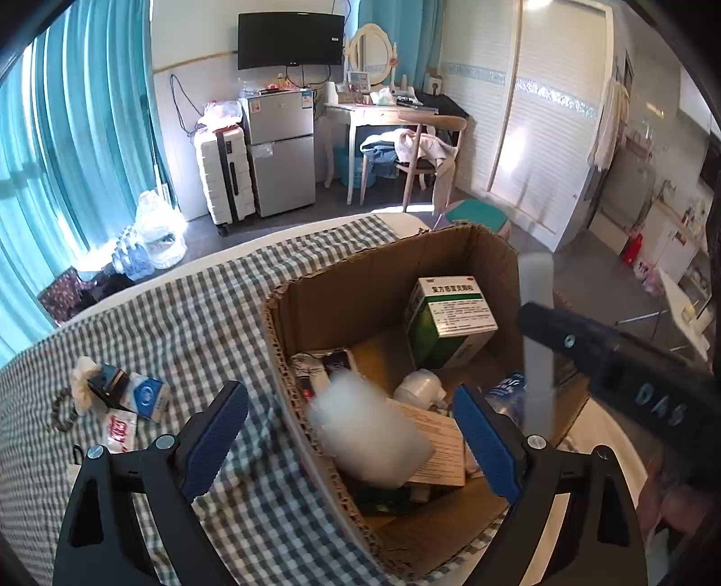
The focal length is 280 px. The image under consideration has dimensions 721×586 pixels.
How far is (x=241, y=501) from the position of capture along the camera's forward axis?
230mm

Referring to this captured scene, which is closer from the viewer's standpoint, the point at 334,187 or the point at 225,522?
the point at 225,522

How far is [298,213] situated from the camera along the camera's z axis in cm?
172.7

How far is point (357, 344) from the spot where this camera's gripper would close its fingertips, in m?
0.217

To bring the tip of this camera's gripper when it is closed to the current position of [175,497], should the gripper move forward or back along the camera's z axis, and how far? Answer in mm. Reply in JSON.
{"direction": "back", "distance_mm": 84}

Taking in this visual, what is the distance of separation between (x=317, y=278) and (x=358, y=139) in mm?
1685

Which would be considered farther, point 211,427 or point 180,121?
point 180,121

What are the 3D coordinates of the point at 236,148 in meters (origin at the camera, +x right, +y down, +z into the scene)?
(-0.618, -0.879, 1.250)

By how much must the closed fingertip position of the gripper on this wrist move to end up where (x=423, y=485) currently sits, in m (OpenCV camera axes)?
(0.066, 0.121, 0.073)

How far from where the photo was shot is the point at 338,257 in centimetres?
45.5

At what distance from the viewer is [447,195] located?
63.52 inches

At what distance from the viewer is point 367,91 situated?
151.4 centimetres

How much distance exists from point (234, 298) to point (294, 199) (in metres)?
1.530

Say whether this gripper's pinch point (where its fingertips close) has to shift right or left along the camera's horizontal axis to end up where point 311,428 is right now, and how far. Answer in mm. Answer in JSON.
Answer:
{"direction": "left", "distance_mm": 22}

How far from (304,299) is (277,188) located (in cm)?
159.1

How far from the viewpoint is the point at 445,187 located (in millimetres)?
1551

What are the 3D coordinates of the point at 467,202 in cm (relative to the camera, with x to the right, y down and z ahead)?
(47.0, -42.5, 97.4)

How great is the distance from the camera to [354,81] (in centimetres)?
146.5

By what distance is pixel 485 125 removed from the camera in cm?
166.7

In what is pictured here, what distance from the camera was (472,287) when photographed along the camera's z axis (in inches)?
11.81

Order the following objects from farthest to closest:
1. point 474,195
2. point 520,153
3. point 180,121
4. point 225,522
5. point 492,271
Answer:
point 474,195 → point 520,153 → point 180,121 → point 492,271 → point 225,522

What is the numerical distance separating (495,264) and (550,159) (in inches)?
76.01

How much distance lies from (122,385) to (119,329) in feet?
0.390

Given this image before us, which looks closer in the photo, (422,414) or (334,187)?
(422,414)

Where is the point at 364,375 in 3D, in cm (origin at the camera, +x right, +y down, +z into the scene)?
(1.8, 7.9, 32.6)

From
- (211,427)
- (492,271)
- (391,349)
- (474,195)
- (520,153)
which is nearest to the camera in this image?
(211,427)

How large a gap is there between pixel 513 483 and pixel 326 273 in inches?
7.95
